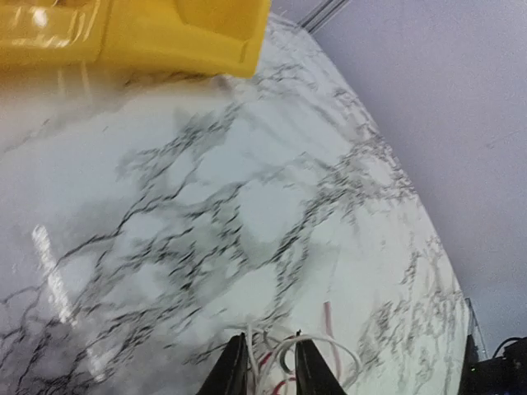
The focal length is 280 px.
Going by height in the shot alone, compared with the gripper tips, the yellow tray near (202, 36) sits higher.
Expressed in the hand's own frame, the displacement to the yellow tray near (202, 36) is 4.6 centimeters left, 12.2 centimeters up and 13.0 centimeters forward.
